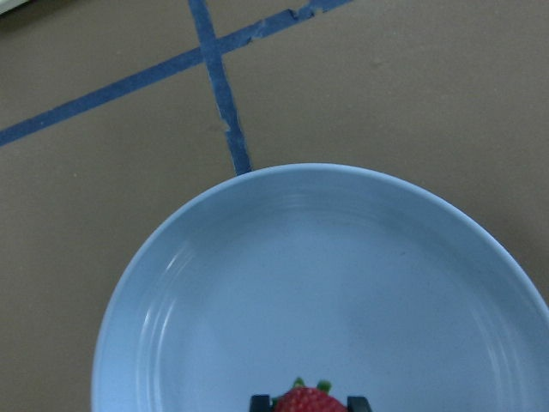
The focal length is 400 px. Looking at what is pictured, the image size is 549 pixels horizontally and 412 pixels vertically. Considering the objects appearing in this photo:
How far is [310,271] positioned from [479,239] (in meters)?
0.074

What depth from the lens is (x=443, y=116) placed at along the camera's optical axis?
187 mm

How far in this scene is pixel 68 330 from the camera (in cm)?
22.2

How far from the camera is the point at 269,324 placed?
0.191 m

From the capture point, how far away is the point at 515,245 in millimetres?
175

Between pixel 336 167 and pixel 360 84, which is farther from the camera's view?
pixel 360 84

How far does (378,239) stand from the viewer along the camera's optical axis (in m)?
0.181

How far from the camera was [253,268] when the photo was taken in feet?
0.637

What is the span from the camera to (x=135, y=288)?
189 millimetres

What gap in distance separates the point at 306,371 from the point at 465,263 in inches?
3.40

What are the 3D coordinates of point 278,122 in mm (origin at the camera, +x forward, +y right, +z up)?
(205, 2, 43)

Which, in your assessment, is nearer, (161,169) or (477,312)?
(477,312)

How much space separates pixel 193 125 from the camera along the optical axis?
0.216m

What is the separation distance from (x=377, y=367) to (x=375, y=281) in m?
0.038

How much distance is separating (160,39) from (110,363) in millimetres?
175

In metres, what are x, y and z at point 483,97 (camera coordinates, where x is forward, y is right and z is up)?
(0.184, 0.097, 0.050)

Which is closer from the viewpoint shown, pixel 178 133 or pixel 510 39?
pixel 510 39

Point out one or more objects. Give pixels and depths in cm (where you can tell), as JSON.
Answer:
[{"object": "plate", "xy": [301, 283], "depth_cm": 18.9}, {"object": "strawberry", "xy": [303, 402]}]
